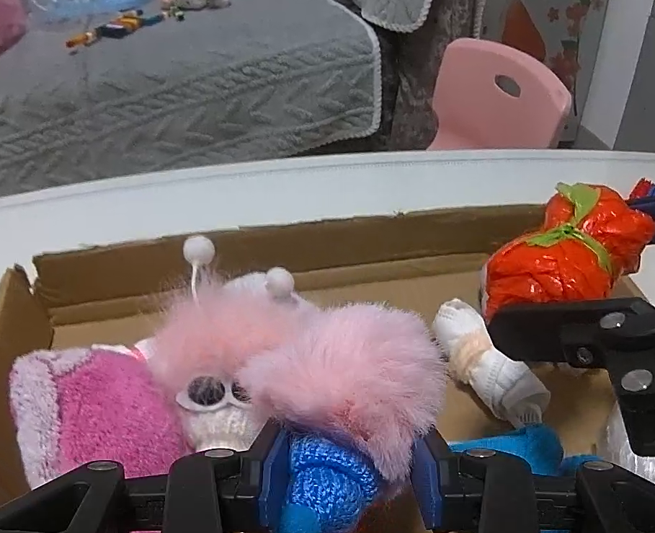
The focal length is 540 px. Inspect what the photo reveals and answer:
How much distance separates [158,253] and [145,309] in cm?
3.5

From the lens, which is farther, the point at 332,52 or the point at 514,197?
the point at 332,52

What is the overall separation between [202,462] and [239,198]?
12.08 inches

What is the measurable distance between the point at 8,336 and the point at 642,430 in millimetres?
256

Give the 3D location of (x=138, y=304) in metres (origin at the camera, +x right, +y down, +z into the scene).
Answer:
(-0.105, 0.020, 0.288)

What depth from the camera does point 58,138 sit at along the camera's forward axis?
915 millimetres

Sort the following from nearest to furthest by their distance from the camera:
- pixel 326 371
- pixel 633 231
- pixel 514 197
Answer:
1. pixel 326 371
2. pixel 633 231
3. pixel 514 197

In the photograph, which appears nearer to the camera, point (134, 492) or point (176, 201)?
point (134, 492)

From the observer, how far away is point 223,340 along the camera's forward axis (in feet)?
0.626

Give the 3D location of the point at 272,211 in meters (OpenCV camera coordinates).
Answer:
(-0.038, -0.038, 0.377)

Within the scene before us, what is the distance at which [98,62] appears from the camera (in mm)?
901

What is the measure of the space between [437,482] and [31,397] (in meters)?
0.135

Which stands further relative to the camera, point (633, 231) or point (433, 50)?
point (433, 50)

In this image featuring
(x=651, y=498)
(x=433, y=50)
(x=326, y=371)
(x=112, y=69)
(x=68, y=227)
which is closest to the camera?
(x=651, y=498)

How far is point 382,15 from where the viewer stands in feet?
3.120

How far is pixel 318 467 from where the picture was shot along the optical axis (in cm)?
12.8

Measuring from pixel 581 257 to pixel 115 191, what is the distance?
341 millimetres

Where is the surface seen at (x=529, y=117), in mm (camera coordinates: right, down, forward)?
(277, -209, 695)

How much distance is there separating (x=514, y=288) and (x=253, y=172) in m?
0.287

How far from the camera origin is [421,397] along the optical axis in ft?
0.446

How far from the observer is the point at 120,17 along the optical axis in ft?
3.348

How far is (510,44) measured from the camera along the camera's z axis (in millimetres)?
1216

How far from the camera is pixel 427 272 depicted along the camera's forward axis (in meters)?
0.313
